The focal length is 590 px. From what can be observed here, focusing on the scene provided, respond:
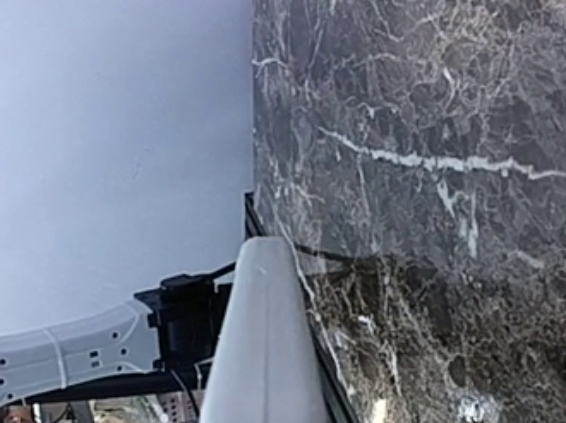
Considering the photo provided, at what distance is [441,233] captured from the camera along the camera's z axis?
0.272 metres

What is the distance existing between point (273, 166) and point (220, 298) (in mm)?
149

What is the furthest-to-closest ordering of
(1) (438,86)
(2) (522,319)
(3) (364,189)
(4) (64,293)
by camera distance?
(4) (64,293)
(3) (364,189)
(1) (438,86)
(2) (522,319)

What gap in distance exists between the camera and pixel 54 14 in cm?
64.3

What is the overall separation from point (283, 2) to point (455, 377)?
0.374 meters

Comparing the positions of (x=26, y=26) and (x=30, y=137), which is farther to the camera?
(x=30, y=137)

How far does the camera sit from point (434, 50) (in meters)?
0.262

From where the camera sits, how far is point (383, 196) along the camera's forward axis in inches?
13.31

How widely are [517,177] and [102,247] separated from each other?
65.5cm

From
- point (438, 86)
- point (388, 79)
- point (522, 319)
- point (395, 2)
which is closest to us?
point (522, 319)

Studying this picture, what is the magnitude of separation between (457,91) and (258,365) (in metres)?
0.202

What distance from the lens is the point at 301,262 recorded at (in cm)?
53.9

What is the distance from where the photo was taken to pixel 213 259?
813 mm

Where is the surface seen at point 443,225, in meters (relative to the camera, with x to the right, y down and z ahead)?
(0.076, 0.006, 0.272)

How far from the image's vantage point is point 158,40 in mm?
680

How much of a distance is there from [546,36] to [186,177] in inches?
24.12

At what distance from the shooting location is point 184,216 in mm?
777

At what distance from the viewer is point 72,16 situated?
65.0 centimetres

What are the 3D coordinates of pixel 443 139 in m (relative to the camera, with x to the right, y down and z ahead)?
(0.074, -0.033, 0.263)

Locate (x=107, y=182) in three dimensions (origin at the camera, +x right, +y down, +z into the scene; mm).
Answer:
(-227, -39, 737)

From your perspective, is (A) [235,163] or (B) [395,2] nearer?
(B) [395,2]

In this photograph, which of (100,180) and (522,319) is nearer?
(522,319)

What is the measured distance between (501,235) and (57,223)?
0.648 metres
